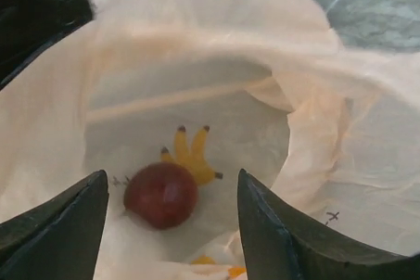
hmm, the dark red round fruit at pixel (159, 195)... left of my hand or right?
left

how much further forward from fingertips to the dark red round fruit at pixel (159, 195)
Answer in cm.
8.2 cm

